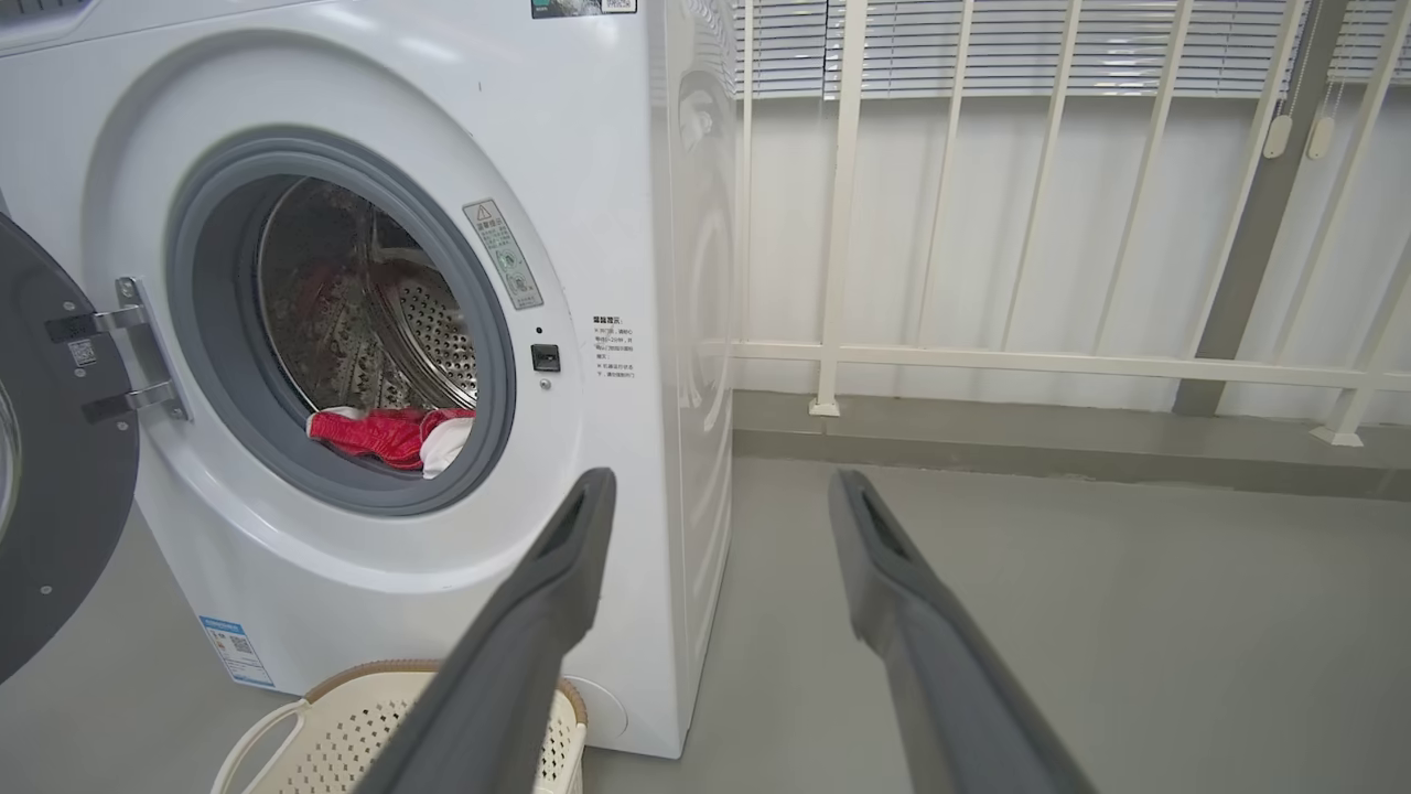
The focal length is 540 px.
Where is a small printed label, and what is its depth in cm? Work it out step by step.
Position in the image: (492, 229)
Edges: (477, 202), (532, 306)
Span in the image = sqrt((532 - 477)^2 + (306 - 202)^2) = 118 px
Physical span: about 8.2 cm
Depth = focal length * physical span / span in the image = 540 * 8.2 / 118 = 37.5 cm
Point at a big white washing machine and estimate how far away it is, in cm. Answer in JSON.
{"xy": [251, 139], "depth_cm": 38.9}
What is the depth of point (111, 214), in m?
0.43
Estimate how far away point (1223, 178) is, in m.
1.02
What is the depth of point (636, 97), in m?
0.32
